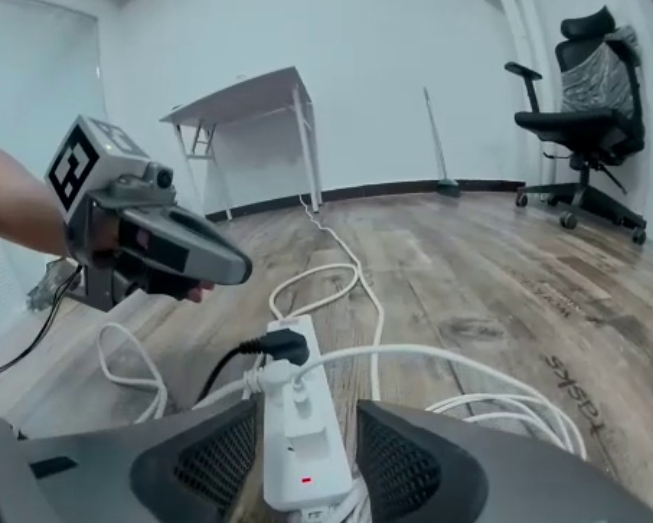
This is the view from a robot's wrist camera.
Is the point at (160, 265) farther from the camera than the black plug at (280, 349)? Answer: No
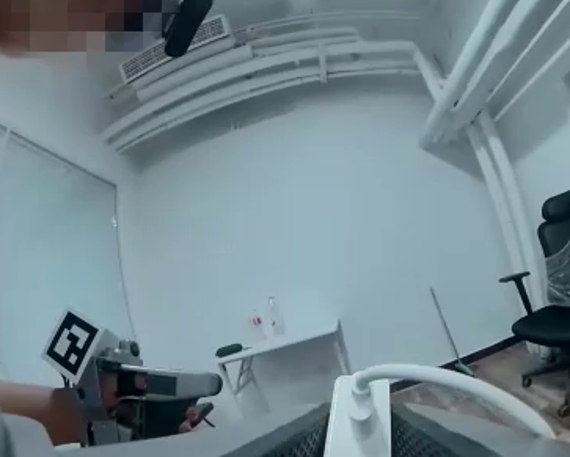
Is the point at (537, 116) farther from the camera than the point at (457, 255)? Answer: No
